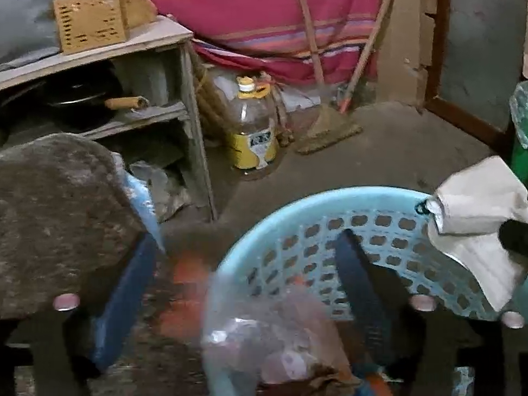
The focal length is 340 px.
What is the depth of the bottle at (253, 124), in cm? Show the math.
True span ≈ 29.9 cm
Edges: (250, 174), (256, 85)
Span in the image = √((256 - 250)² + (174 - 85)²) = 89 px
Distance = focal length · true span / span in the image = 340 · 29.9 / 89 = 114.2 cm
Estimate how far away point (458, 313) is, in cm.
24.6
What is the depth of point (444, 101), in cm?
138.0
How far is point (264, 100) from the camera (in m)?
1.081
